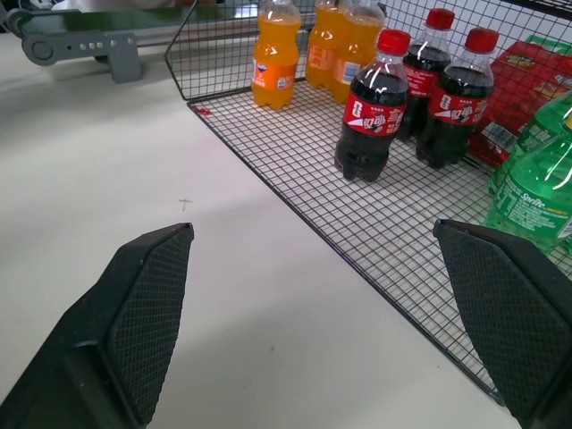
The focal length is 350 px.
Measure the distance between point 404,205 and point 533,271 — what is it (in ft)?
1.105

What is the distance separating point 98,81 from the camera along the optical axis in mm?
525

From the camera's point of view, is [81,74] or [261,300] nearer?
[261,300]

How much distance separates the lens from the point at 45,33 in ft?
1.462

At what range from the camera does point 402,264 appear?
32.8 cm

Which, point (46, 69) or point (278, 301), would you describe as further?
point (46, 69)

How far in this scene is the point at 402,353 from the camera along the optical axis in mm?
264

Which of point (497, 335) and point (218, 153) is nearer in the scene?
point (497, 335)

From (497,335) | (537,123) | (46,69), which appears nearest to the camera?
(497,335)

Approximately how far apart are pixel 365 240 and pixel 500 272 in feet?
0.903

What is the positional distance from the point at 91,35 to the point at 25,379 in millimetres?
541

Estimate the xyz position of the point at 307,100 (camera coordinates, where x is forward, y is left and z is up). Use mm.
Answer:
(555, -41, 179)

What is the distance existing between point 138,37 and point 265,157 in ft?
0.914

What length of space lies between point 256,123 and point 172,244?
1.386ft

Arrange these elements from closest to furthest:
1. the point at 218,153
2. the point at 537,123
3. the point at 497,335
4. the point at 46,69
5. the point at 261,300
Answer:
the point at 497,335 → the point at 261,300 → the point at 537,123 → the point at 218,153 → the point at 46,69

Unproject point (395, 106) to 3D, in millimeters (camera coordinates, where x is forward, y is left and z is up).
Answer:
(355, -115, 108)

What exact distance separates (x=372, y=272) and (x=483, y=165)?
0.862 feet

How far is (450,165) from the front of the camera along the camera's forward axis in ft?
1.518

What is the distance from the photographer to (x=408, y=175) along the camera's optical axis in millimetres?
436

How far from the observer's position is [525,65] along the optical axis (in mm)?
455

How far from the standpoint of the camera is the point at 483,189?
1.415 feet

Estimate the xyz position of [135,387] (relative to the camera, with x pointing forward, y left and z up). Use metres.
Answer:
(0.064, 0.027, -0.032)

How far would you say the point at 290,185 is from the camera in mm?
398
